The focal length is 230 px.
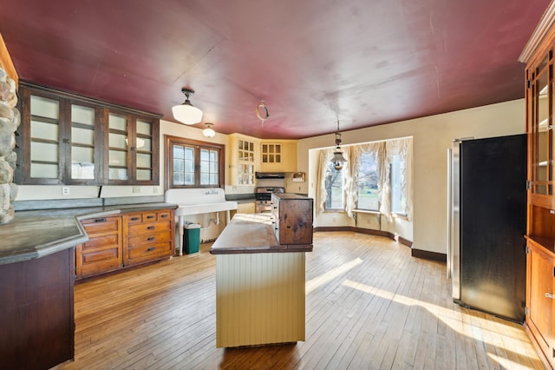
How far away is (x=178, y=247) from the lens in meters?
4.25

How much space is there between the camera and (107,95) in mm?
3045

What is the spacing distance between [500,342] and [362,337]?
114 centimetres

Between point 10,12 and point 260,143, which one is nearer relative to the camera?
point 10,12

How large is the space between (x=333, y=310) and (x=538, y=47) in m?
2.85

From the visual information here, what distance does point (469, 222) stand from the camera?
2398 millimetres

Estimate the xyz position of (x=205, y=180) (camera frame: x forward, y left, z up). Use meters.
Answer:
(4.96, 1.55, 0.10)

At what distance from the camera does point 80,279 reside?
9.58ft

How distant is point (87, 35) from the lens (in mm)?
1733

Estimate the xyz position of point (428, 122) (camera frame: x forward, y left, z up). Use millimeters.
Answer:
(3842, -2541, 1056)

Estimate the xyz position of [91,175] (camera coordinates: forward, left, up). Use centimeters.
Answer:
(323, 263, 14)

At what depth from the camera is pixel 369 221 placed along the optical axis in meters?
5.73

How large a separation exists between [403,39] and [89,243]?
13.4 feet

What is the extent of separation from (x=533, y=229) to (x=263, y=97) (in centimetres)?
306

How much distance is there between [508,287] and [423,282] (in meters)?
0.91

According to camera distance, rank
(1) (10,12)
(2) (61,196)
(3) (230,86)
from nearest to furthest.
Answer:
(1) (10,12) → (3) (230,86) → (2) (61,196)

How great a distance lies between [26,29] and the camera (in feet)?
5.49

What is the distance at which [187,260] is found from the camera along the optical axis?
12.5 ft

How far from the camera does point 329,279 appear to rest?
10.2 feet

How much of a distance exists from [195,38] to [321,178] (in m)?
4.70

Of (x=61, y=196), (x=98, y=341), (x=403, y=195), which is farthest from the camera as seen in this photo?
(x=403, y=195)

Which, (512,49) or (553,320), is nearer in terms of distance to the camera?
(553,320)

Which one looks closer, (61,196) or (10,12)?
(10,12)
